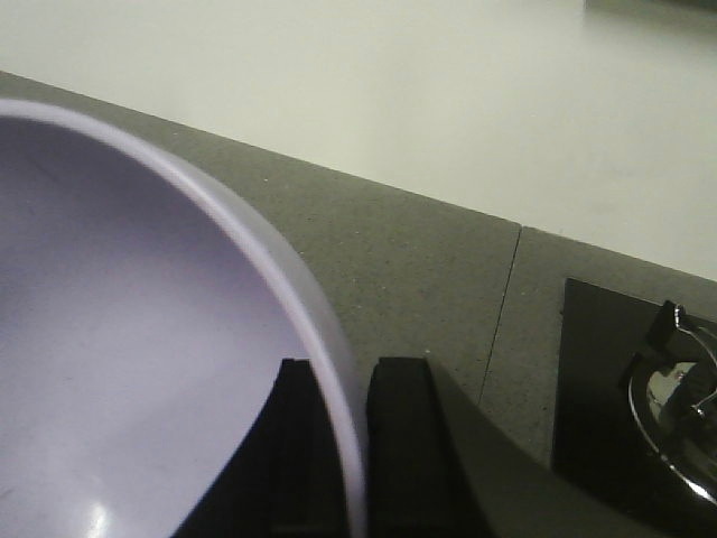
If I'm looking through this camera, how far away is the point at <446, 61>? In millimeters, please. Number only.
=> 667
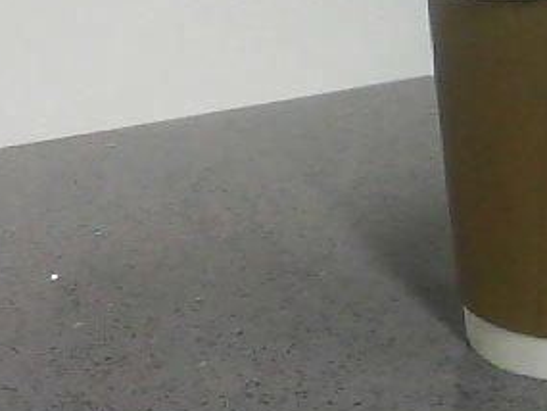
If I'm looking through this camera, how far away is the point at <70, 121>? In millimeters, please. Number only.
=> 642
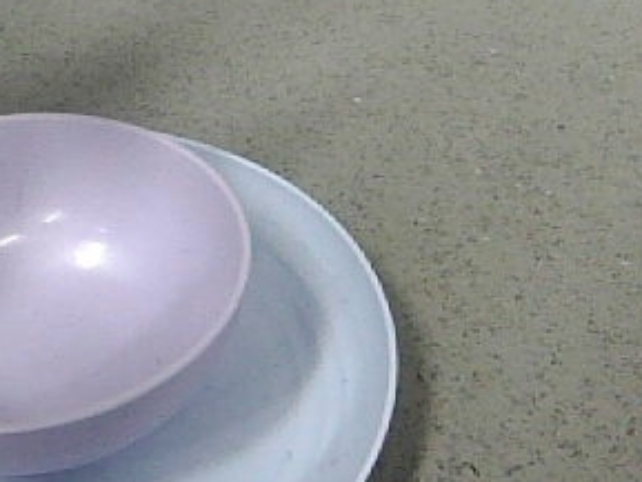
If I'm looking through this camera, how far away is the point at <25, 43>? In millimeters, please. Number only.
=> 526
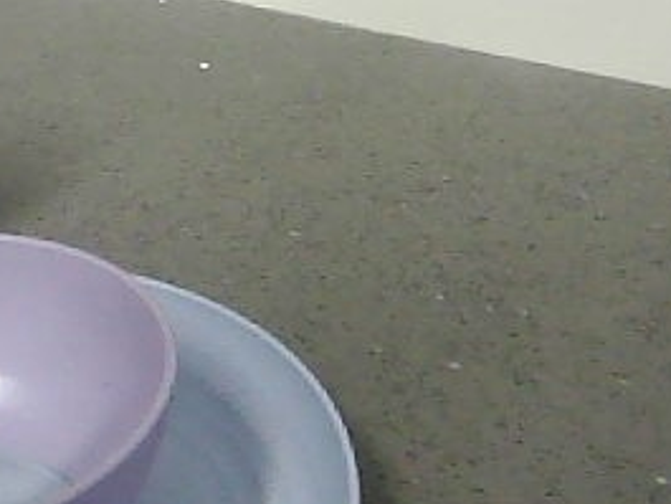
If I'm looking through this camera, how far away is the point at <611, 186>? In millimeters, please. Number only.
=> 544
